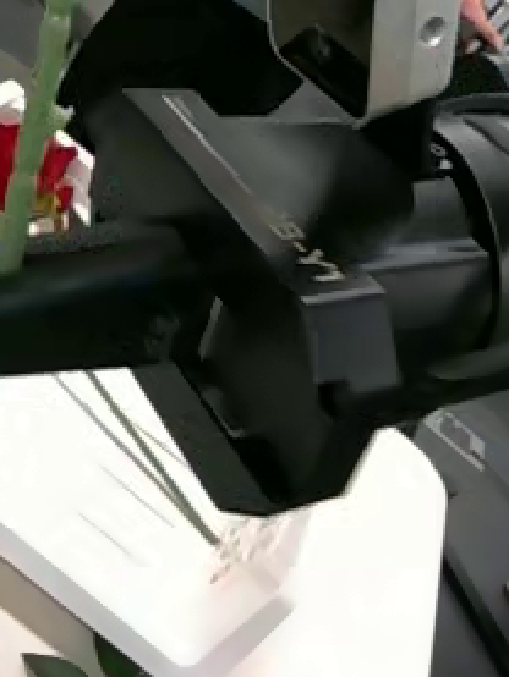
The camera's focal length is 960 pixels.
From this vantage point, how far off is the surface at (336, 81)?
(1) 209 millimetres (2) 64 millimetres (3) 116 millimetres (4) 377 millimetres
(1)
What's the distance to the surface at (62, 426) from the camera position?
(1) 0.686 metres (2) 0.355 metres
(1)
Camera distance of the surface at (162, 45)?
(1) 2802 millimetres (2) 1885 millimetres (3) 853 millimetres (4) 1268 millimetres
(4)
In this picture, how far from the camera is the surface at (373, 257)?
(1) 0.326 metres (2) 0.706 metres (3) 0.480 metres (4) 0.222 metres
(4)
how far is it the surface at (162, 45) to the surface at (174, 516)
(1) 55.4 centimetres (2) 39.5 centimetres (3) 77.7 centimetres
(3)
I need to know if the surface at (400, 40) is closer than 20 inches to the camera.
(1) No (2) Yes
(2)
